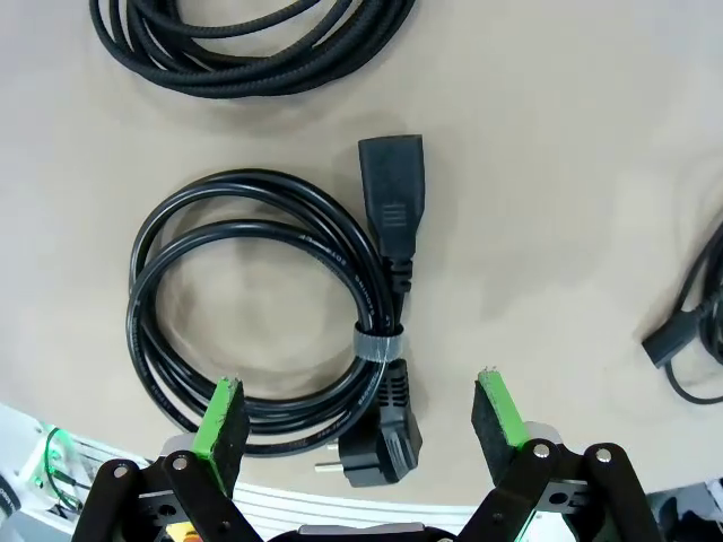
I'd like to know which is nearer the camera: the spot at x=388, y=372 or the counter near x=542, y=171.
counter near x=542, y=171
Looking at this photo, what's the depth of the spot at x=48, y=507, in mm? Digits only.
423
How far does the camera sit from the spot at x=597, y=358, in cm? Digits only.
19.1
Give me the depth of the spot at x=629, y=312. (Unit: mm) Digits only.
179
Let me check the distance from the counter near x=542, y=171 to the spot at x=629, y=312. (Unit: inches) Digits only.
3.6
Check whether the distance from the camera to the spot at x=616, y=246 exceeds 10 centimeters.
Yes.
